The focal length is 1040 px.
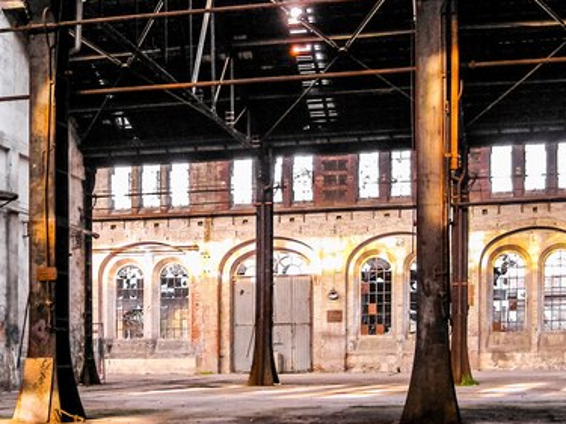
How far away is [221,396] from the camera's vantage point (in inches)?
711

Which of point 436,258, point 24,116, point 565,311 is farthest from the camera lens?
point 565,311

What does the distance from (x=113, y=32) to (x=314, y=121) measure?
9891 millimetres

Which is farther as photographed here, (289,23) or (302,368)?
(302,368)

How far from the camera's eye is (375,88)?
70.2ft

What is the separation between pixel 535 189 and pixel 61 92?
25.2 m

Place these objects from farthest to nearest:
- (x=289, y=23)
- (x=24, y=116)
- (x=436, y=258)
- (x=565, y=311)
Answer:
(x=565, y=311) > (x=24, y=116) > (x=289, y=23) > (x=436, y=258)

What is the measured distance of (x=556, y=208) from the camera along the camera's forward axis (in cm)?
3367

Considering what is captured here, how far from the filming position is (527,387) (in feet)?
68.1

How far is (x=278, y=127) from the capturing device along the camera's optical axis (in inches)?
918

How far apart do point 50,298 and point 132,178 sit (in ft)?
84.8

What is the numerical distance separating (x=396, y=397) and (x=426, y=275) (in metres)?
6.13

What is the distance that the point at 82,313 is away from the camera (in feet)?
79.9

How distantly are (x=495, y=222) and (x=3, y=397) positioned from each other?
20.1 m

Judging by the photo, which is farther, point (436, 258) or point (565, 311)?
point (565, 311)

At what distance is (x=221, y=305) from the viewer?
118ft

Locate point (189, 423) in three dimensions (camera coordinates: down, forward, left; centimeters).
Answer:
(228, 1124, 101)

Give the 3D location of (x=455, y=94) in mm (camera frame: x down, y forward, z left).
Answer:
(-1505, 13383, -2191)

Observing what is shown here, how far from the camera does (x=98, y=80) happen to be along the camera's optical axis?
2256cm

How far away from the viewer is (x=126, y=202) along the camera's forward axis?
37.2 m

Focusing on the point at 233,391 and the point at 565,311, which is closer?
the point at 233,391

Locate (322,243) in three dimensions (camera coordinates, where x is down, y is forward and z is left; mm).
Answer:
(1063, 35140, -1311)

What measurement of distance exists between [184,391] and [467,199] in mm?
7182
